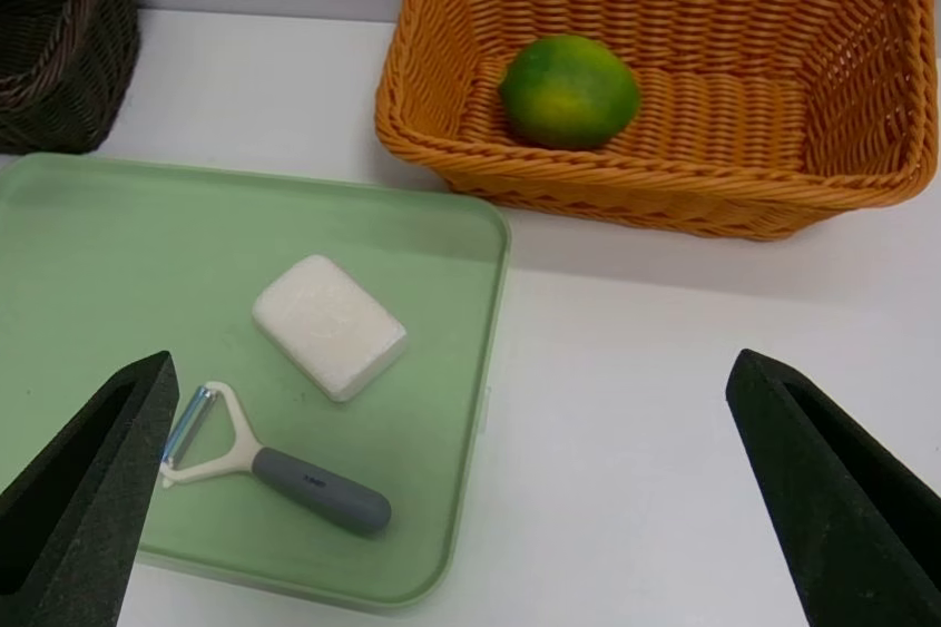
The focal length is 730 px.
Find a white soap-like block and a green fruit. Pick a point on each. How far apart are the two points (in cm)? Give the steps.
White soap-like block: at (340, 335), depth ≈ 43.1 cm
Green fruit: at (567, 87), depth ≈ 42.4 cm
Gap in the image plane ≈ 19.8 cm
Depth gap = 43.1 − 42.4 = 0.7 cm
Straight-line distance = √(gap in the image plane² + depth gap²) = √(19.8² + 0.7²) = 19.8 cm
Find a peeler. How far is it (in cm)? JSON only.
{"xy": [330, 493], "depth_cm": 39.9}
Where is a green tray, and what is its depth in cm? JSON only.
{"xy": [121, 257], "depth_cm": 50.3}
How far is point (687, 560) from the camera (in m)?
0.386
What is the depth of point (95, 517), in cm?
8.6
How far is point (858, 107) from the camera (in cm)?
42.5
